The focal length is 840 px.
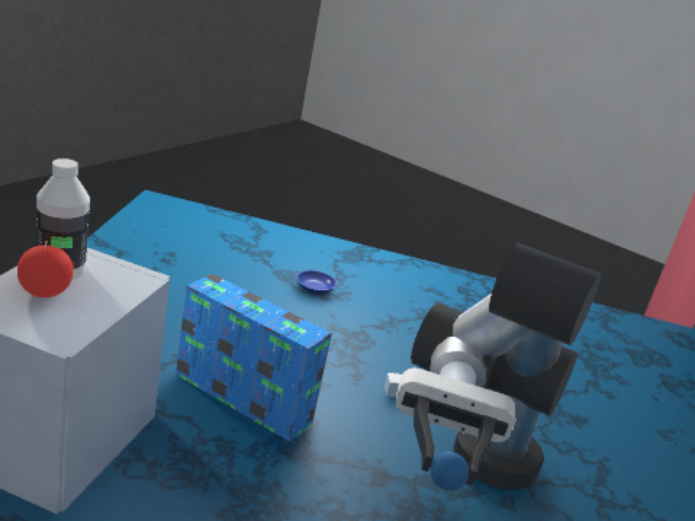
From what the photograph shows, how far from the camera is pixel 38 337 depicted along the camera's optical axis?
918 millimetres

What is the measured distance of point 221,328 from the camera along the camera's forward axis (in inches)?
47.56

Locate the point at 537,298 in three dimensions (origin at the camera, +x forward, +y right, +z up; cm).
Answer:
(102.5, 22.7, -4.5)

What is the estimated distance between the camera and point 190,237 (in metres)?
1.726

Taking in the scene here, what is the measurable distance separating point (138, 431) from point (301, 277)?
56.4cm

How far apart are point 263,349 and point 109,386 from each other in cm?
24.0

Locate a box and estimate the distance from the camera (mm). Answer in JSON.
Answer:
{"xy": [251, 354], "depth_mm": 1191}

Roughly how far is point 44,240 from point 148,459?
1.071 feet

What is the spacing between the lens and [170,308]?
1460 mm

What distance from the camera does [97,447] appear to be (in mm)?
1036

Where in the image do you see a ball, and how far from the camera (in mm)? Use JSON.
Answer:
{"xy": [449, 470], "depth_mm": 926}

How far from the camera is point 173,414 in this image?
1.203m

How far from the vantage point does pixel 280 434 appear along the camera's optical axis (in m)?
1.206

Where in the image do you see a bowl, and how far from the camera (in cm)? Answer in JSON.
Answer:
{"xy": [315, 282], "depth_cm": 164.7}

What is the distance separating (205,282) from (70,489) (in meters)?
0.368

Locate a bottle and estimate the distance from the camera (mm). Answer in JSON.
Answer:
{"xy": [64, 214], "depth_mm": 995}

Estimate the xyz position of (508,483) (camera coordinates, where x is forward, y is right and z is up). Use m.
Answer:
(1.199, 0.225, -0.314)

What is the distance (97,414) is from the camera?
3.300ft
